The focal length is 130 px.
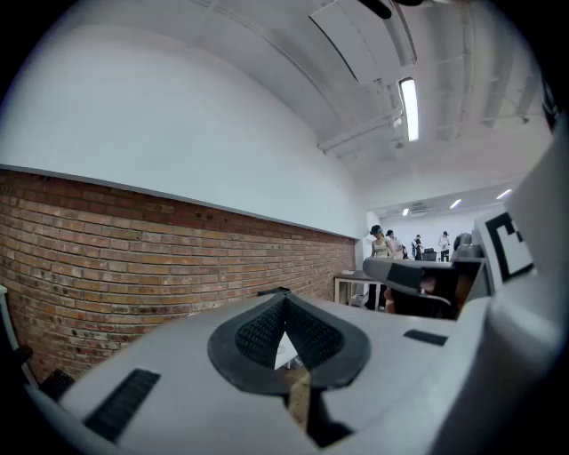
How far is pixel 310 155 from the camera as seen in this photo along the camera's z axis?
178.3cm

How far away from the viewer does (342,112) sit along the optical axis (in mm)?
1682

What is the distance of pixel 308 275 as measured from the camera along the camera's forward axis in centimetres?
156.1

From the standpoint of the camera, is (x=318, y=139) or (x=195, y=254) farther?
(x=318, y=139)

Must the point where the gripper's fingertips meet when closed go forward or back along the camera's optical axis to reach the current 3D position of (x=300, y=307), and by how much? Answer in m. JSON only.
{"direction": "back", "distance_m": 0.023}

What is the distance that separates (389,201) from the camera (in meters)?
2.768

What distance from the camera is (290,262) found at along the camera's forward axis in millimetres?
1365

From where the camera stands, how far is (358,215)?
10.377 feet

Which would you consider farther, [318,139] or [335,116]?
[318,139]

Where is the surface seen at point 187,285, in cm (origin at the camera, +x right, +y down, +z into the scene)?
(-59.8, 36.1, 68.4)

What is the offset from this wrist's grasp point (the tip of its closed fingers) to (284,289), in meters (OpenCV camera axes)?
(-0.011, 0.508, 1.041)

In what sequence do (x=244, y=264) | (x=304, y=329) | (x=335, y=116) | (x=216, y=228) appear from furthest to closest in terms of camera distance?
(x=335, y=116) > (x=244, y=264) > (x=216, y=228) > (x=304, y=329)

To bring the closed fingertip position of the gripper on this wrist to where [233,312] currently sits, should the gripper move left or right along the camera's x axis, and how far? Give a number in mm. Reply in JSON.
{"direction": "left", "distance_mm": 42}

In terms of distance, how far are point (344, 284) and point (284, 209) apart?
197.3 cm

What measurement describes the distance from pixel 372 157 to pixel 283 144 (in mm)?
2670

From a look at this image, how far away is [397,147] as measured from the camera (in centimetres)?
220.1

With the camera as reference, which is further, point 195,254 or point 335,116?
point 335,116

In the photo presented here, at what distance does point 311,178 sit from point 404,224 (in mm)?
4545

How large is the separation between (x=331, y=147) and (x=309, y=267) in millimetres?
2028

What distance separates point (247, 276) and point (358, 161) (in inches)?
137.61

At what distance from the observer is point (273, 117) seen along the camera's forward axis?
1307 millimetres

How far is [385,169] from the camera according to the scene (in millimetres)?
2871

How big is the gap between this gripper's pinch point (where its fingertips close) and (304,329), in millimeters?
35

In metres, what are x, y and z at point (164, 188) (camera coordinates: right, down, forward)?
(-0.636, -0.204, 0.556)

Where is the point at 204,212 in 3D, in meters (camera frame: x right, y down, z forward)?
(-0.545, -0.099, 0.832)

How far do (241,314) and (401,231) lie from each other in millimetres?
5696

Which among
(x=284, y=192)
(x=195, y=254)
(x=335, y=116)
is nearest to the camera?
(x=195, y=254)
